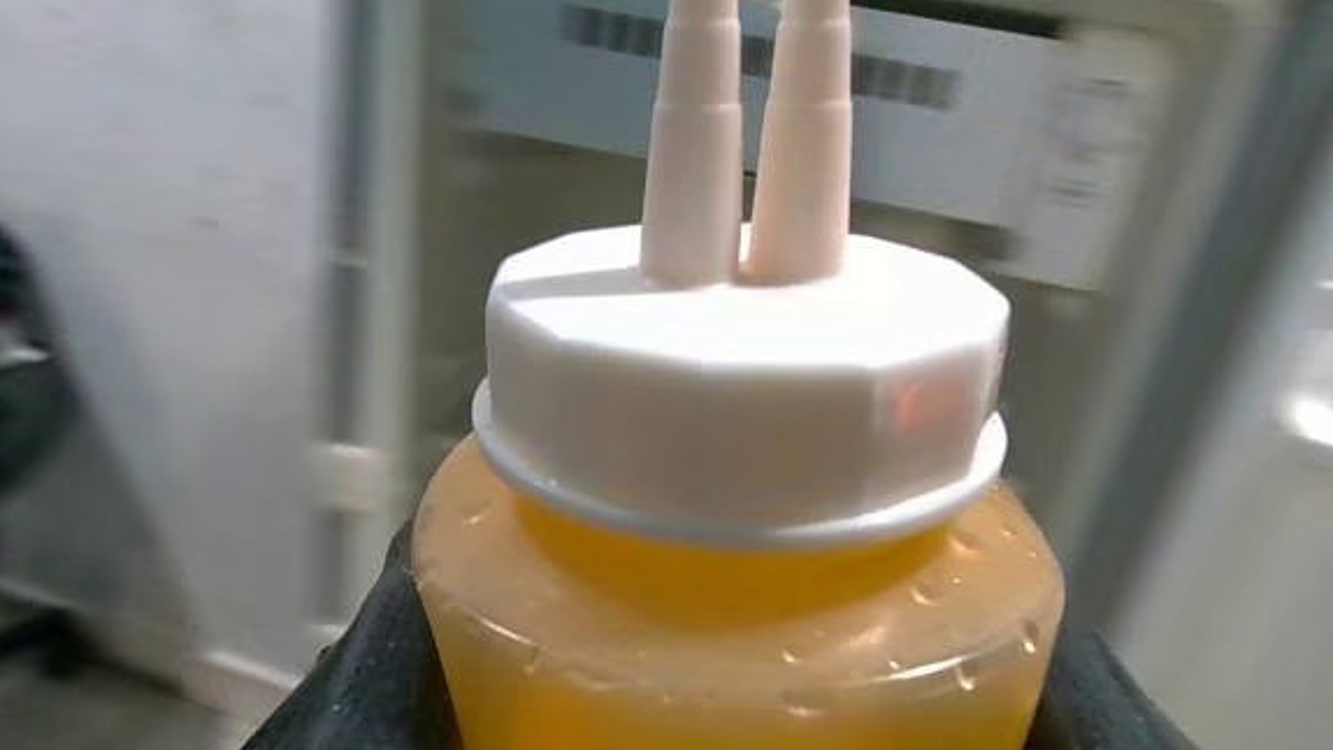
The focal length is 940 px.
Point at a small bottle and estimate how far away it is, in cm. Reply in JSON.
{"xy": [744, 593], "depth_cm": 5.9}
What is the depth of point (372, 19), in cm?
47.4
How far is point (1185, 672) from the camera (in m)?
0.388
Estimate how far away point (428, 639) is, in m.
0.065
